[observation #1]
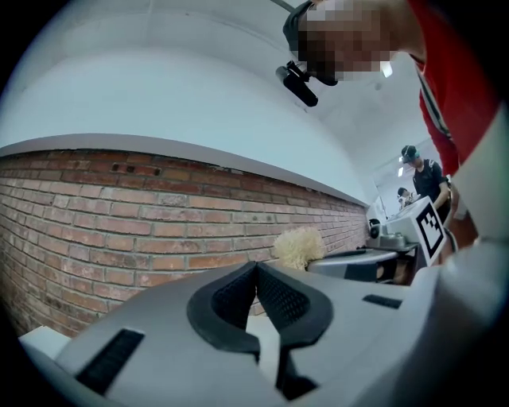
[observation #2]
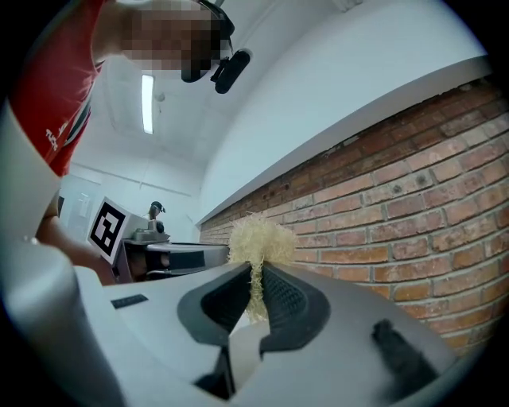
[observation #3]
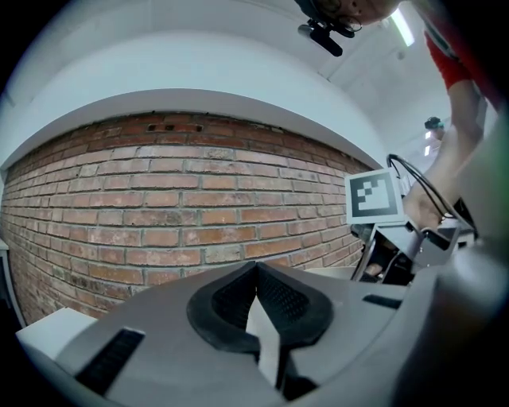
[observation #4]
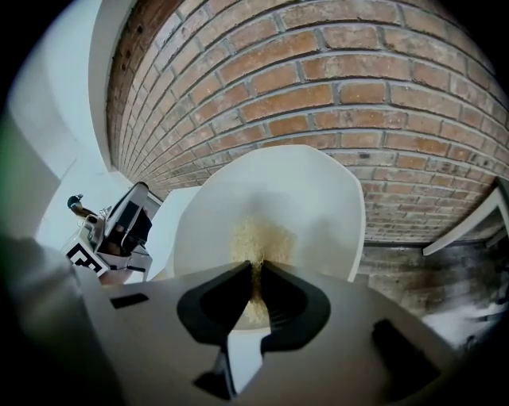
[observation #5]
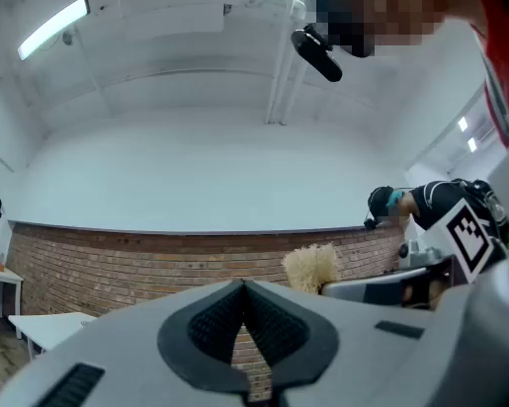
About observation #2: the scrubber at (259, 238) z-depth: 4.2 inches
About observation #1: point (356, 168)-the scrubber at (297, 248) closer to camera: The scrubber at (297, 248)
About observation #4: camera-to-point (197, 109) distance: 12.2 inches
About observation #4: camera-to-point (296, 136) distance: 11.9 inches
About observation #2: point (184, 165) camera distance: 111.6 inches
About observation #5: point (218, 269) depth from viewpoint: 41.4 inches
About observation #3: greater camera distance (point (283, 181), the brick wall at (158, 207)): Point (283, 181)
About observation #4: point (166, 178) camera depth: 33.2 inches
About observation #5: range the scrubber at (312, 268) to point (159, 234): 50.2 inches
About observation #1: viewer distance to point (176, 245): 14.8 inches
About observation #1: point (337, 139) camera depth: 81.8 inches
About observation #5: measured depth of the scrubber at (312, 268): 5.0 inches
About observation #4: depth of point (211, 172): 22.9 inches
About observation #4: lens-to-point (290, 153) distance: 8.4 inches
